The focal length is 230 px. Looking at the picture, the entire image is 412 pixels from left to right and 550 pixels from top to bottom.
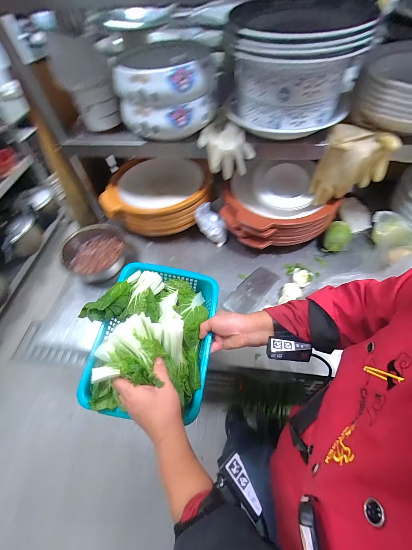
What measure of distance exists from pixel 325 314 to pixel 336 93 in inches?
20.43

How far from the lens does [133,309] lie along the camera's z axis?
0.462 metres

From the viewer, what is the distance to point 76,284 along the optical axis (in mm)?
778

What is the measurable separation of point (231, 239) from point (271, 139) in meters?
0.327

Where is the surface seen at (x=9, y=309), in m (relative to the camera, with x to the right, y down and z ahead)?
(-1.317, 0.234, 1.577)

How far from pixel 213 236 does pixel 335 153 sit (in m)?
0.428

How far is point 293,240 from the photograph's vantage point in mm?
762

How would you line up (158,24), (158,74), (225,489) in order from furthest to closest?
(158,24) > (158,74) > (225,489)

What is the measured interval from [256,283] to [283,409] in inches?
23.60

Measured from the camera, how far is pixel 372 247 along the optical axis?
2.596ft

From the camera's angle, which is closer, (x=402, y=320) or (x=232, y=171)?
(x=402, y=320)

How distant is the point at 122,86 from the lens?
21.74 inches

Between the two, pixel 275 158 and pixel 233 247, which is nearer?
pixel 275 158

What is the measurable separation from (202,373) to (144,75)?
632mm

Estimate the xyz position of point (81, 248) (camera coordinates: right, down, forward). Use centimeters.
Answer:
(-44.4, -9.5, 83.4)

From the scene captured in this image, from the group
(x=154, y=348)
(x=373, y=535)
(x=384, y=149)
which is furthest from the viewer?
(x=384, y=149)

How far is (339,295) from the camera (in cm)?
40.0

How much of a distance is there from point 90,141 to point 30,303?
149.1 centimetres

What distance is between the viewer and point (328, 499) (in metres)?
0.186

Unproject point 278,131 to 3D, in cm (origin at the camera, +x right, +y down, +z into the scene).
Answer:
(18.0, -35.7, 58.6)

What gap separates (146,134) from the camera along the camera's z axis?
625 mm

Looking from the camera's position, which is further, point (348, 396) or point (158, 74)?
point (158, 74)

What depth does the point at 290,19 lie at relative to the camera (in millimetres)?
548
